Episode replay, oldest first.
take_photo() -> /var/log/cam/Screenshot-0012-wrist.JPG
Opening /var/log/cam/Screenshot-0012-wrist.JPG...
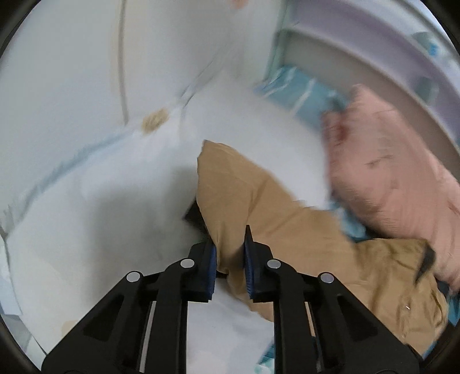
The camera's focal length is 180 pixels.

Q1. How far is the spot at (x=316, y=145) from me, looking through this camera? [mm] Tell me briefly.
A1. Depth: 318 millimetres.

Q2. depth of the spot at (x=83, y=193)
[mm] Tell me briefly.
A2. 164 millimetres from the camera.

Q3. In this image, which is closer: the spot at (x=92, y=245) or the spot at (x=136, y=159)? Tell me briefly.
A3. the spot at (x=92, y=245)

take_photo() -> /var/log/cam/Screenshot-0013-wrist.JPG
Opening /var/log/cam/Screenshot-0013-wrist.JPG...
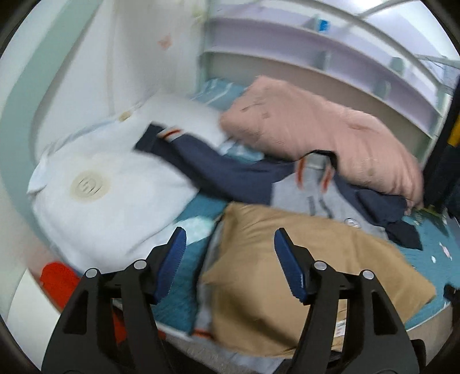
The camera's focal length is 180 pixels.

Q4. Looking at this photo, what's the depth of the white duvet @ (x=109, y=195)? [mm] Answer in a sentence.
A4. It's roughly 274 millimetres from the lens.

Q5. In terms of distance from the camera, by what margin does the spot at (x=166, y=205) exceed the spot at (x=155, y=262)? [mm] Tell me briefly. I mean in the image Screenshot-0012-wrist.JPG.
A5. Roughly 47 millimetres.

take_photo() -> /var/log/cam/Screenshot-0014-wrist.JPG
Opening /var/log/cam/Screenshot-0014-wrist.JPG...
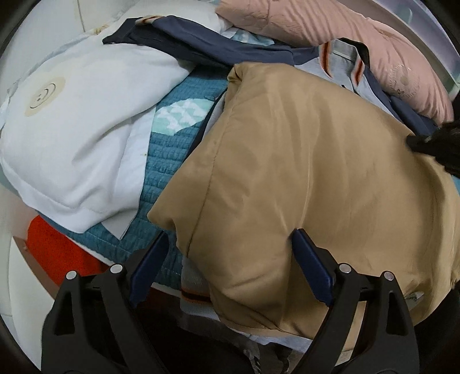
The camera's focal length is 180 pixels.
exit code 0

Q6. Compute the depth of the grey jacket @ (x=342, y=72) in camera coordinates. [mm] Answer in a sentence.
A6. It's about 299 millimetres away.

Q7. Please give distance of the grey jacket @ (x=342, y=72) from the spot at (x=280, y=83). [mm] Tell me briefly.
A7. Somewhere around 337 millimetres.

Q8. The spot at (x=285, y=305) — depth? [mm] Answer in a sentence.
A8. That's 89 millimetres.

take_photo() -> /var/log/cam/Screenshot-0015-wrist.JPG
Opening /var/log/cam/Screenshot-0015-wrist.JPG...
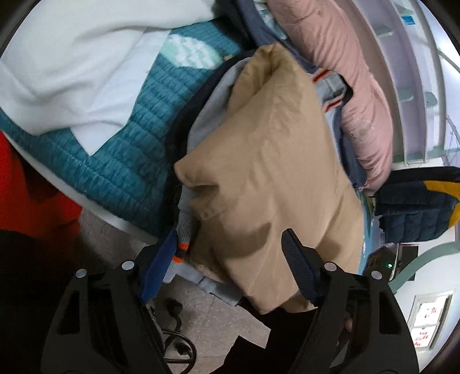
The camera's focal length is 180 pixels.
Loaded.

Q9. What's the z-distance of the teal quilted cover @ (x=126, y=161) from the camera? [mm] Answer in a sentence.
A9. It's 123 millimetres away.

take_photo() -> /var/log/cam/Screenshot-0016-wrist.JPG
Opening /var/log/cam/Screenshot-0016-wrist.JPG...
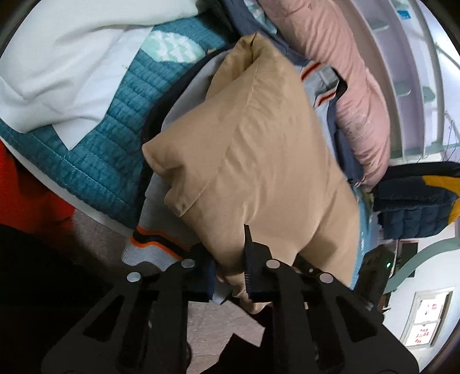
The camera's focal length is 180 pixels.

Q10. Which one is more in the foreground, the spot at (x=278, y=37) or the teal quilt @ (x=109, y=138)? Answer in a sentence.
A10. The teal quilt @ (x=109, y=138) is nearer.

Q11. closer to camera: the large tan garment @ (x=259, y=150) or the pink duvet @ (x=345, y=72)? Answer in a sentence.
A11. The large tan garment is nearer.

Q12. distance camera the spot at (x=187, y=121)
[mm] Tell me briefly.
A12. Maybe 99 millimetres.

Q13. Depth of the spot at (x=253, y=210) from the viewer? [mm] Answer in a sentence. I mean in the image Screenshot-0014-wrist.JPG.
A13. The depth is 98 millimetres.

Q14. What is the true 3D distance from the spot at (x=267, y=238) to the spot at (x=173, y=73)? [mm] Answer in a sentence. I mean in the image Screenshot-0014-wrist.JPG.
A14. They're about 276 millimetres apart.

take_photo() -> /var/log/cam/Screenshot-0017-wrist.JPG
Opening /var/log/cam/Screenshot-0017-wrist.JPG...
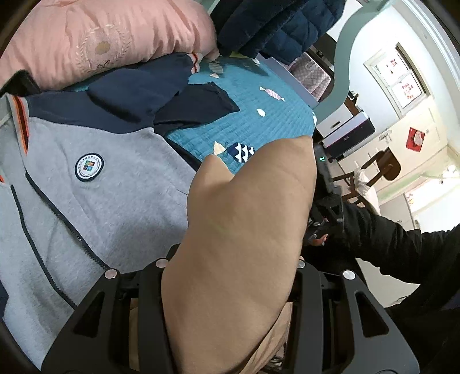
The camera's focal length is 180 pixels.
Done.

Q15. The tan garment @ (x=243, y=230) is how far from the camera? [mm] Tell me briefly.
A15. 71 millimetres.

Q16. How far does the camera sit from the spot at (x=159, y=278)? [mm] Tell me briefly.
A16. 68 millimetres, roughly.

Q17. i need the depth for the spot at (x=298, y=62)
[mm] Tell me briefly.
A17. 885 millimetres.

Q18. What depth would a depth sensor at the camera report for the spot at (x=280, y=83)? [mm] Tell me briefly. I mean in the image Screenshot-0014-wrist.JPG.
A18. 133 millimetres or so.

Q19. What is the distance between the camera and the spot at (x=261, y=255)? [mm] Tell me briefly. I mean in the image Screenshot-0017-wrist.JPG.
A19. About 65 millimetres from the camera.

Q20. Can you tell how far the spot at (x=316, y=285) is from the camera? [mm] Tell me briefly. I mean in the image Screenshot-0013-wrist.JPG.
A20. About 62 millimetres.

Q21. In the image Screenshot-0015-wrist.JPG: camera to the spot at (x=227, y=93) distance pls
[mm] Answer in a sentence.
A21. That's 162 millimetres.

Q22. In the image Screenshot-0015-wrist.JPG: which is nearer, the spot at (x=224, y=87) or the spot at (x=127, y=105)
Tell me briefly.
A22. The spot at (x=127, y=105), it seems.

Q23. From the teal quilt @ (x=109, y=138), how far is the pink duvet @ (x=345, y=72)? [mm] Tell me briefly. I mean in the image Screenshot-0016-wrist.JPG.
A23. Close to 597 millimetres.

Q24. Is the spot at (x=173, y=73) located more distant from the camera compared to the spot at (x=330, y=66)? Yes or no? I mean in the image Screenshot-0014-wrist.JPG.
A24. No

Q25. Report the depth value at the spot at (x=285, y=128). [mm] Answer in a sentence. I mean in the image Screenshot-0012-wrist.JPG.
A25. I'd say 318 millimetres.

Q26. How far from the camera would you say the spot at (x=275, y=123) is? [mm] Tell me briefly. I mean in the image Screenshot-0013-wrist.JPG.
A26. Somewhere near 536 millimetres.

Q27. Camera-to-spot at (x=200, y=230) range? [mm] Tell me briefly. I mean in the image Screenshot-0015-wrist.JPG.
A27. Close to 123 millimetres.

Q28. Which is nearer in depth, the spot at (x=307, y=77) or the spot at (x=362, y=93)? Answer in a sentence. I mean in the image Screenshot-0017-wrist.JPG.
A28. The spot at (x=307, y=77) is closest.

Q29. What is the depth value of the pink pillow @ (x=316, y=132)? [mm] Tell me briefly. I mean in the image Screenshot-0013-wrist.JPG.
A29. Roughly 522 millimetres.

